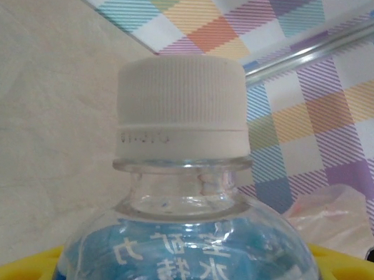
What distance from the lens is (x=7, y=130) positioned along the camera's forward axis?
29.4 cm

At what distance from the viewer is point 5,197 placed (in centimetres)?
27.3

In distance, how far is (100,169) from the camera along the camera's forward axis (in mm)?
392

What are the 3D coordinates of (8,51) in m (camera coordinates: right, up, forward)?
(-0.207, 0.102, 0.322)

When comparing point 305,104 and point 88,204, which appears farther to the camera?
point 305,104

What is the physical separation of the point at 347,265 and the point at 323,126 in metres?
0.684

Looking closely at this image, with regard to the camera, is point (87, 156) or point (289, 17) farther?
point (289, 17)

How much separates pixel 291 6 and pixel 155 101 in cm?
61.3

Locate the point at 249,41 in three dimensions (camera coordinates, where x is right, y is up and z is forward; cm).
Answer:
(14.6, 23.1, 66.3)

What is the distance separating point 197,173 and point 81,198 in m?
0.326

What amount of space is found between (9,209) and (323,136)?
0.657m

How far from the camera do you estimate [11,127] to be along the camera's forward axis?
0.299 m

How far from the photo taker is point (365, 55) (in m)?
0.669

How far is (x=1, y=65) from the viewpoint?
309 mm

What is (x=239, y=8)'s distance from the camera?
0.555m

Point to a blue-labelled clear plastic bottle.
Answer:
(187, 263)

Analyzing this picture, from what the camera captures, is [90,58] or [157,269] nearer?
[157,269]

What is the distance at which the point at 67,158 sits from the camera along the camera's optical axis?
0.349 metres
